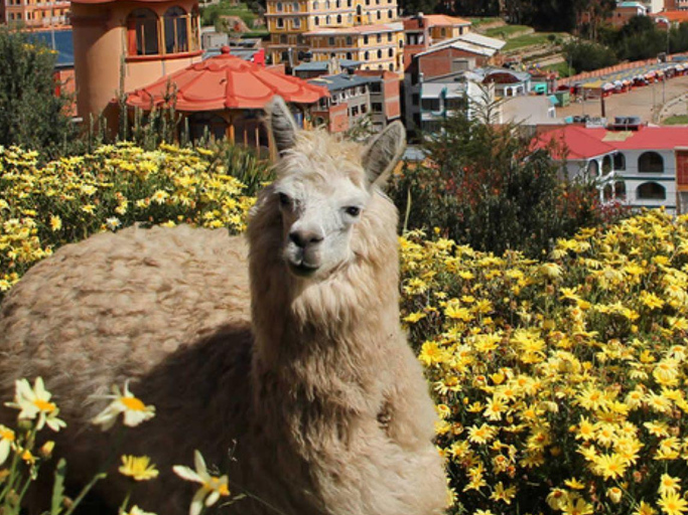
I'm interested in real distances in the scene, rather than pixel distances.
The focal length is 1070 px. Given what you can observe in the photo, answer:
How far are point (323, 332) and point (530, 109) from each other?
60.4m

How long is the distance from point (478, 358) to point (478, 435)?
2.11 feet

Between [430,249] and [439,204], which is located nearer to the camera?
[430,249]

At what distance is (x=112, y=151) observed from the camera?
26.7ft

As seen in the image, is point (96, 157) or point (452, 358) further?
point (96, 157)

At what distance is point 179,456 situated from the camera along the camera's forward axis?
4.22 m

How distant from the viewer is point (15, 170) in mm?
8539

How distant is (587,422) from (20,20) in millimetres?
12949

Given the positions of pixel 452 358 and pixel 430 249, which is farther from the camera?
pixel 430 249

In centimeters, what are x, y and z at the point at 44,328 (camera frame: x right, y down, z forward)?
(-136, 32, 488)

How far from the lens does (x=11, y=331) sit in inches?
196

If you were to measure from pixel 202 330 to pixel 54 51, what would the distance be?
10640 mm

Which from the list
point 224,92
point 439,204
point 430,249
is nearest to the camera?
point 430,249

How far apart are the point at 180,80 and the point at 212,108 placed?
4.73ft

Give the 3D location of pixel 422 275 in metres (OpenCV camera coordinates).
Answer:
(0.45, 0.10, 6.12)

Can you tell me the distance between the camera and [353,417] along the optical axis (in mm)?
3967

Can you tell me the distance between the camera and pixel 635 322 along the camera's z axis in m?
5.55

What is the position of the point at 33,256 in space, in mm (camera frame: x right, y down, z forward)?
(-1913, -3, 6610)

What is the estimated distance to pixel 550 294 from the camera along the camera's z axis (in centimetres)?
568

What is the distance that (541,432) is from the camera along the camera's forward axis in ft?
14.7

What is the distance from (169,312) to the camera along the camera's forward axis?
15.8ft

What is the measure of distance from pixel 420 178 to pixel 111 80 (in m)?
15.6

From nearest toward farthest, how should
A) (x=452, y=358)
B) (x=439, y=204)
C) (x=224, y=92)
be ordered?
(x=452, y=358), (x=439, y=204), (x=224, y=92)
